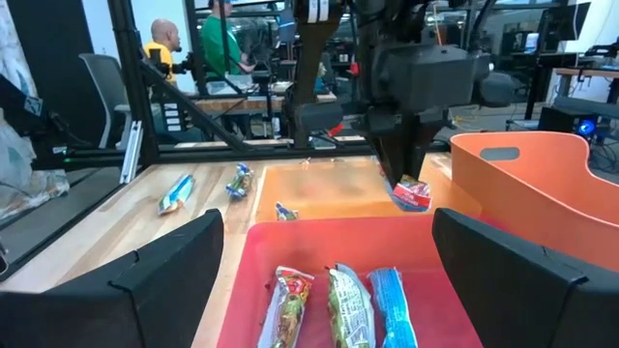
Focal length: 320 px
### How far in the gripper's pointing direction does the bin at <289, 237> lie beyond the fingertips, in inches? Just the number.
7.4

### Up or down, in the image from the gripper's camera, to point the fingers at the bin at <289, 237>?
down

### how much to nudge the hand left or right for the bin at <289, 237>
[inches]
1.2 to the left

